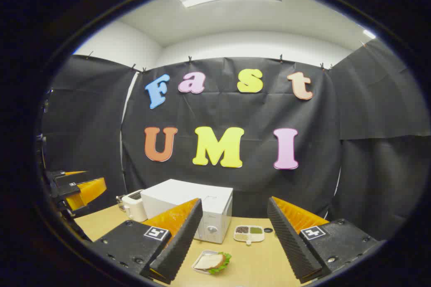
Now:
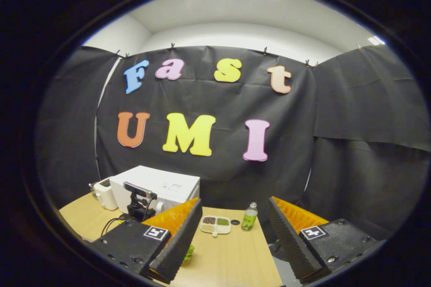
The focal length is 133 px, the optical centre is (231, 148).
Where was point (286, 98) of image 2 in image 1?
[309, 105]
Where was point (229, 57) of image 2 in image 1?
[248, 67]
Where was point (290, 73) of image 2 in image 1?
[310, 79]
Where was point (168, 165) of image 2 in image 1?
[199, 178]
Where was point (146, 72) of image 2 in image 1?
[168, 86]
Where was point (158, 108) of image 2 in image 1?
[186, 123]
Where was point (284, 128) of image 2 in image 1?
[311, 134]
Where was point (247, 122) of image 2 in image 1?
[275, 132]
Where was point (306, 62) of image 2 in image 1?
[321, 66]
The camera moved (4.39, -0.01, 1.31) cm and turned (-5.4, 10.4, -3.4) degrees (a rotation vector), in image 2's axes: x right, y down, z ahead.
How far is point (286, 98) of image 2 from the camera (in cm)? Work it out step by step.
Match in image 1: (309, 105)
Lens distortion: too large to triangulate
Estimated depth ≈ 83.5 cm
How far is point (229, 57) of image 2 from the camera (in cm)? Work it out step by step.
Match in image 1: (248, 67)
Lens distortion: too large to triangulate
Estimated depth ≈ 80.3 cm
